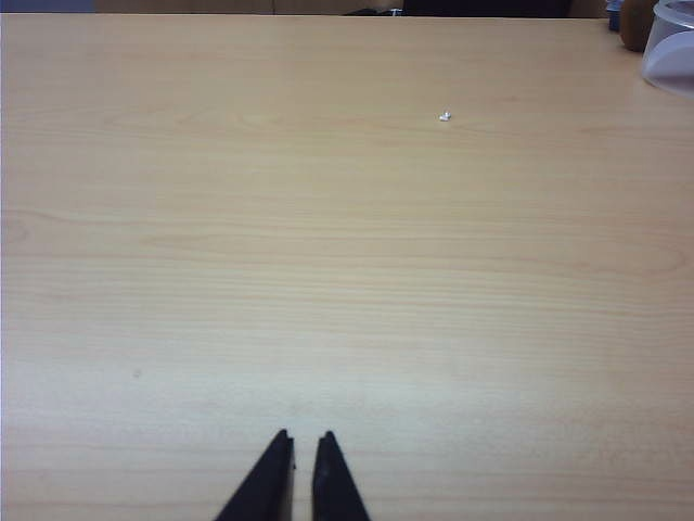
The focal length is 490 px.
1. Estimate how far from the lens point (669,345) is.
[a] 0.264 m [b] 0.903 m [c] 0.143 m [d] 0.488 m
a
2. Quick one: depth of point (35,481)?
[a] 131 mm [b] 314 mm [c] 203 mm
c
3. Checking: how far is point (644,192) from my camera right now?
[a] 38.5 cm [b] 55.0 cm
a
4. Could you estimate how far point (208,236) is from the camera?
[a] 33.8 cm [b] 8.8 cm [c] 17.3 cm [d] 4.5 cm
a
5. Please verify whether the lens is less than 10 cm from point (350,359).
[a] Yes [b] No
b
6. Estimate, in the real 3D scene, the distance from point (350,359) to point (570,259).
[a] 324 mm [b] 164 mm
b
